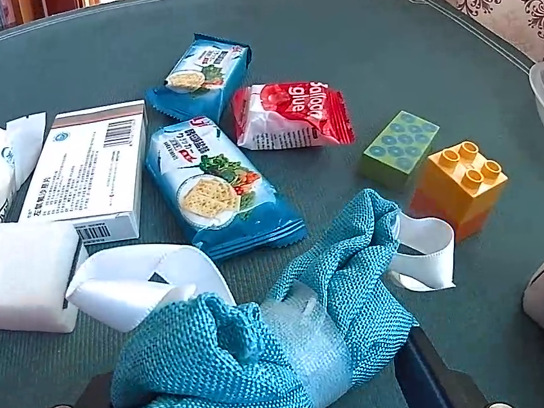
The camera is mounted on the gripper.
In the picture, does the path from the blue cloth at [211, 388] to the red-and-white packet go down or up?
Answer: up
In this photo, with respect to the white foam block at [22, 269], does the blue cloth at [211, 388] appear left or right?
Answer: right
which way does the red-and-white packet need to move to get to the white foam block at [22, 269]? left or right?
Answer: left
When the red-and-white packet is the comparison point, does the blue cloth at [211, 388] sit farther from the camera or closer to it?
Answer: closer
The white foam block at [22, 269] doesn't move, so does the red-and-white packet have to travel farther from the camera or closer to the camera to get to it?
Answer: closer
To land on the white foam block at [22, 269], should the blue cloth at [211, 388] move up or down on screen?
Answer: up
